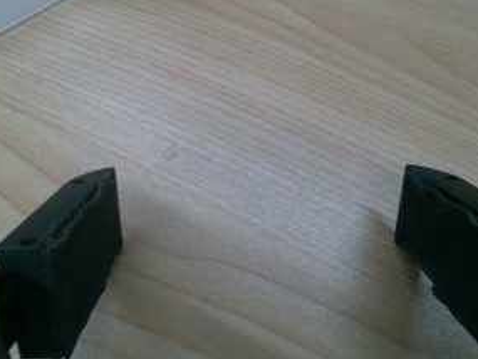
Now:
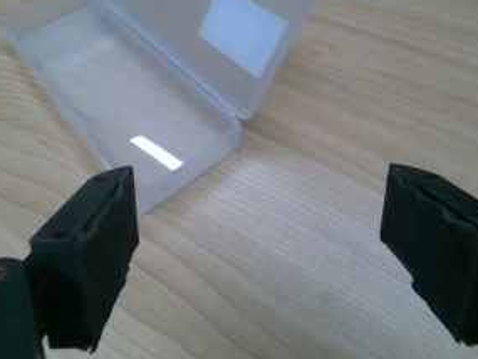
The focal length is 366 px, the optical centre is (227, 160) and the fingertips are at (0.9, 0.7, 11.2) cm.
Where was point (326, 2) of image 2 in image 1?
out of view
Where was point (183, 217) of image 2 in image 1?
out of view
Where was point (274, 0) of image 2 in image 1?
out of view
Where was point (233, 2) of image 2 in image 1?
out of view
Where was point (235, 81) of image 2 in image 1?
out of view
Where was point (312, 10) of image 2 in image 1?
out of view
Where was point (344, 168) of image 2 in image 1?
[216, 7]
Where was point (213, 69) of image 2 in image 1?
out of view
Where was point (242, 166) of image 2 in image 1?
[78, 11]
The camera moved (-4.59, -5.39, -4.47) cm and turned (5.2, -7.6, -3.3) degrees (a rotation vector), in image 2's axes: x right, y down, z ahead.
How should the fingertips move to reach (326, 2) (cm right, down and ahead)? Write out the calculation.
Match in image 1: out of view, so can't triangulate
Estimated depth ≈ 29.2 cm
Right of the camera = (x − centre x) × depth ÷ focal length = (326 − 227) × 29.2 ÷ 366 = 7.9 cm
Down from the camera = (y − centre y) × depth ÷ focal length = (2 − 160) × 29.2 ÷ 366 = -12.6 cm
Offset = (right, down, depth) − fingertips = (7.9, -12.6, 29.2) − (0.9, 0.7, 11.2) = (7.0, -13.3, 18.0) cm
Would closing now pinch that exact spot? no
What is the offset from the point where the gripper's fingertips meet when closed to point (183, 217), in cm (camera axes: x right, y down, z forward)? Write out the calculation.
Match in image 1: out of view, so can't triangulate
Estimated depth ≈ 19.1 cm
Right of the camera = (x − centre x) × depth ÷ focal length = (183 − 227) × 19.1 ÷ 366 = -2.3 cm
Down from the camera = (y − centre y) × depth ÷ focal length = (217 − 160) × 19.1 ÷ 366 = 3.0 cm
Offset = (right, down, depth) − fingertips = (-2.3, 3.0, 19.1) − (0.9, 0.7, 11.2) = (-3.2, 2.3, 7.9) cm
Would closing now pinch that exact spot? no
